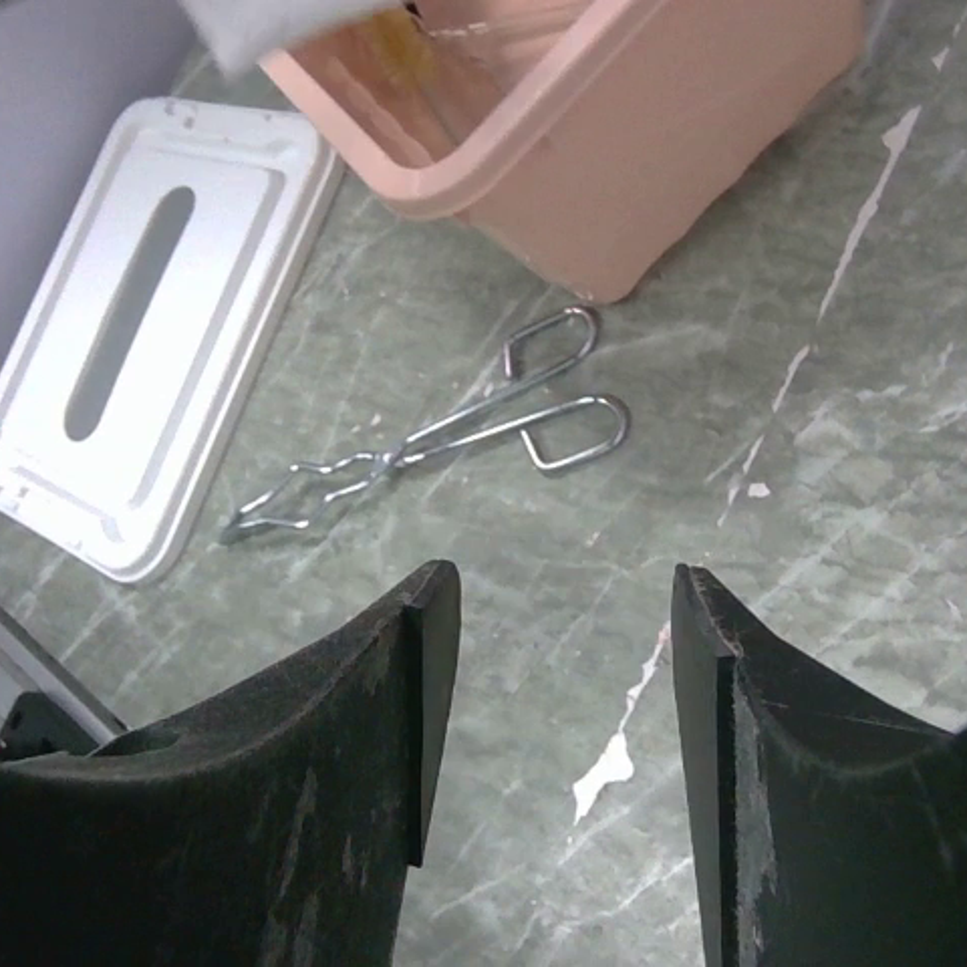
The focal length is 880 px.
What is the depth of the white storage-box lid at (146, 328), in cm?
53.5
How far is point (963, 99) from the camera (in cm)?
35.9
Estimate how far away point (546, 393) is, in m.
0.410
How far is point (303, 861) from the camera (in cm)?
7.7
